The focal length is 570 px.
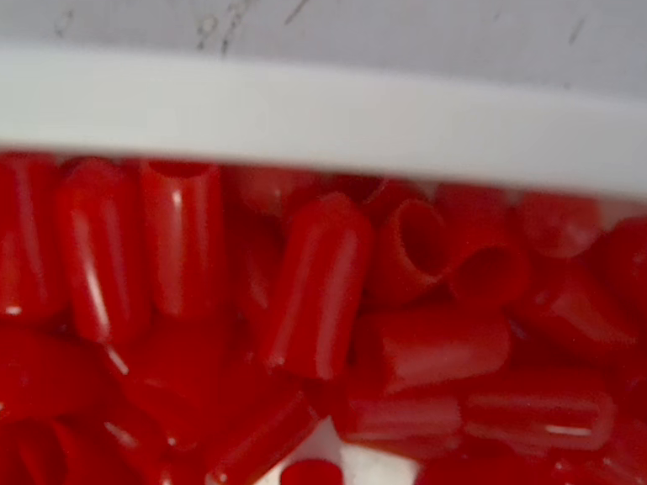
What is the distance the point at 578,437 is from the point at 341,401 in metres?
0.037

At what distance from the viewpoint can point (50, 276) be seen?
7.9cm

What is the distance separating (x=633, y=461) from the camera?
3.78 inches

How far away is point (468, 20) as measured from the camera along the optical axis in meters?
0.098

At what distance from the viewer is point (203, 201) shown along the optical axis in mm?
77

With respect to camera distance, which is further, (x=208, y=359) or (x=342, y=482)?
(x=342, y=482)

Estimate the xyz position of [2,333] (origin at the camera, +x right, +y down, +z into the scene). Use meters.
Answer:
(-0.046, 0.012, 0.079)

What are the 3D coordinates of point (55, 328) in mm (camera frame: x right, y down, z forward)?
(-41, 12, 84)

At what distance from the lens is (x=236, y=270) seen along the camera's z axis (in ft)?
0.279

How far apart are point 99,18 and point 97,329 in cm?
4.9

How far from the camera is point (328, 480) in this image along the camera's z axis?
0.361ft

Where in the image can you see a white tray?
[289, 98]

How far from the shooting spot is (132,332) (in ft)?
0.272

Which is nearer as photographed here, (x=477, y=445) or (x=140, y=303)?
(x=140, y=303)

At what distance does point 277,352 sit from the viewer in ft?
0.260
